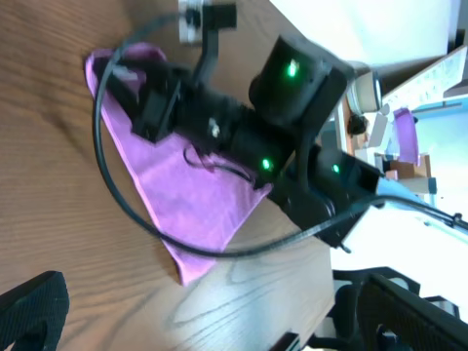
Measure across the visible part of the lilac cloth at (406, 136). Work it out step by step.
True size ≈ 29.2 cm
Opposite edges: (403, 108), (409, 162)
Apparent size = √((409 - 403)² + (162 - 108)²) = 54 px
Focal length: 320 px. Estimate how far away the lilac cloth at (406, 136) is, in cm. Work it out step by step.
Distance from the camera = focal length · true size / apparent size = 320 · 29.2 / 54 = 173.0 cm
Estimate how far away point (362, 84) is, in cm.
129.7
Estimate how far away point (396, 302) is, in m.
0.075
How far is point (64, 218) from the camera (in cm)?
28.5
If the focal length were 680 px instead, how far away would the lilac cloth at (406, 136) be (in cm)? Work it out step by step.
Distance from the camera = focal length · true size / apparent size = 680 · 29.2 / 54 = 367.7 cm
